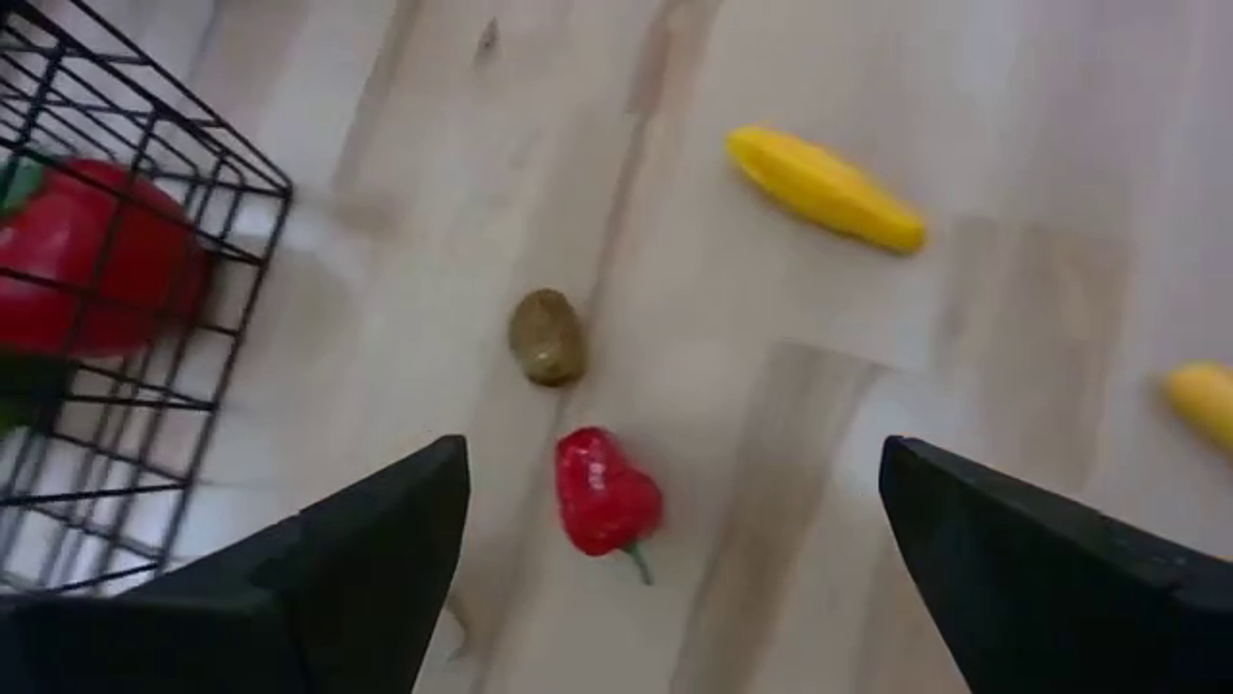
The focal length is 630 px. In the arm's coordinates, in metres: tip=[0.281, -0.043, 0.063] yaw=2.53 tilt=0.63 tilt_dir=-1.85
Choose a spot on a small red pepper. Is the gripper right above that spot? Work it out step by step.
Small red pepper: pixel (607, 490)
Where the gripper would land: (718, 478)
Offset right in the picture ≈ -0.027 m
Offset up in the picture ≈ -0.003 m
Picture right, in the arm's axes = (cos(yaw), sin(yaw)) = (cos(2.53), sin(2.53)) = (-0.819, 0.574)
Picture up, in the arm's axes = (-sin(yaw), cos(yaw)) = (-0.574, -0.819)
Move = offset right × picture right + offset up × picture up = -0.027 × (-0.819, 0.574) + (-0.003) × (-0.574, -0.819) = (0.024, -0.013) m
Target = tip + move = (0.281, -0.043) + (0.024, -0.013) = (0.305, -0.056) m
Length of the move = √(0.024² + (-0.013)²) = 0.027 m
Lined up (within 0.02 m)? 0.027 ≥ 0.02, so no
